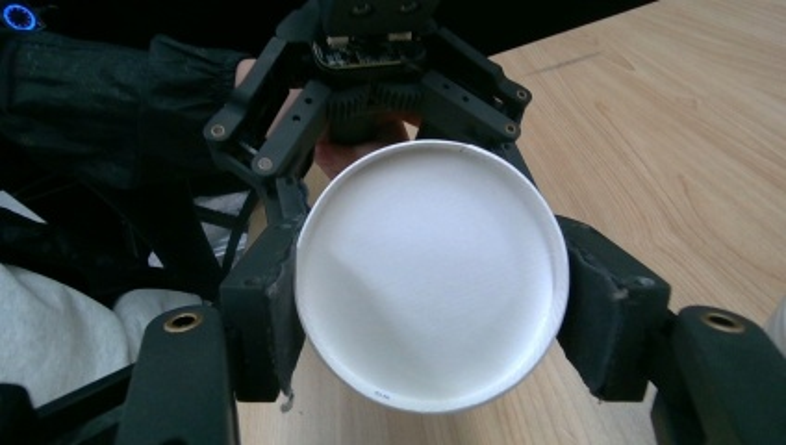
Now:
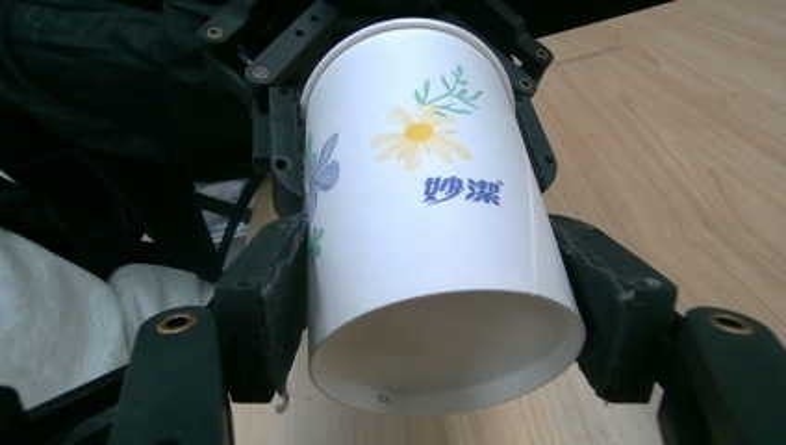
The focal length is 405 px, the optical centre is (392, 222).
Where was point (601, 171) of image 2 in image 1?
[576, 180]
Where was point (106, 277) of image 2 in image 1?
[111, 305]
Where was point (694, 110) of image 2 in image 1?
[665, 114]
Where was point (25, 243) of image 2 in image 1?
[36, 278]
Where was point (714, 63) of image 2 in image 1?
[686, 66]
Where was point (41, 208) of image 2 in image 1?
[49, 244]
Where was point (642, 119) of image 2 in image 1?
[616, 126]
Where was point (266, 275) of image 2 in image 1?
on the gripper
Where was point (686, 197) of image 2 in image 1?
[656, 203]
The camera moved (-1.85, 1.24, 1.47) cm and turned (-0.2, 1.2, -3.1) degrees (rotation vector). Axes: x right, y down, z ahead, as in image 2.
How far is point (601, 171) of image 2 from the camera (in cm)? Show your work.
In image 1: (576, 180)
Lens distortion: small
Corrected for the turn = (576, 180) rotated by (0.2, -1.2, 3.1) degrees = (568, 189)
Disparity in x = 568 - 601 = -33 px
Pixels from centre = 568 - 392 = 176 px
Depth = (focal length · move right - pixels from centre · move ahead) / disparity = (405 · (-1.85) - 176 · 1.47) / (-33) = (-749.25 - 258.72) / (-33) = -1007.97 / (-33) = 30.5 cm
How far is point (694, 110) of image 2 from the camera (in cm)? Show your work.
In image 1: (665, 114)
Lens distortion: small
Corrected for the turn = (665, 114) rotated by (0.2, -1.2, 3.1) degrees = (658, 129)
Disparity in x = 658 - 694 = -36 px
Pixels from centre = 658 - 392 = 266 px
Depth = (focal length · move right - pixels from centre · move ahead) / disparity = (405 · (-1.85) - 266 · 1.47) / (-36) = (-749.25 - 391.02) / (-36) = -1140.27 / (-36) = 31.7 cm
